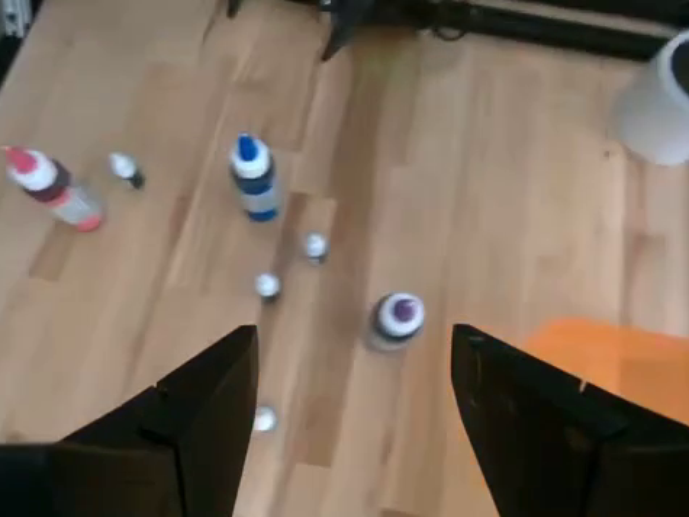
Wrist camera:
Suppose a robot must pull the white cap at 122,161, not push it, so it lines up with the image centre. Which side of the white cap at 122,161 should the gripper hold, right or left?
right

If the white cap at 122,161 tows the blue-capped bottle at 251,157 behind it, which way is the pair heading in the image, right or left?
left

If this image is rotated 90 degrees clockwise, would the red-capped bottle at 38,173 end up above or below the gripper?
above

Moving the red-capped bottle at 38,173 the least distance sideways to touch a side border, which border, right or left, would it touch?
left

Should a hand pushing the blue-capped bottle at 251,157 toward the gripper rest on its left side, camera's view?
yes

